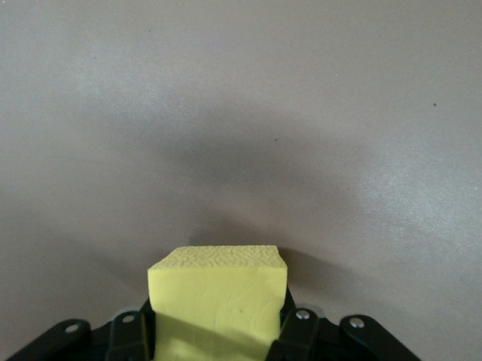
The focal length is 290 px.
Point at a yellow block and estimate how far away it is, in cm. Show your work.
Location: (216, 296)
Edges: (151, 303), (283, 303)
Size in pixels = 283 − 151 = 132 px
Actual size ≈ 5.6 cm
Depth = focal length × actual size / size in pixels = 290 × 5.6 / 132 = 12.3 cm
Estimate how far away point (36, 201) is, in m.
0.23
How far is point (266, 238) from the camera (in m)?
0.19
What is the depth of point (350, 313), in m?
0.17
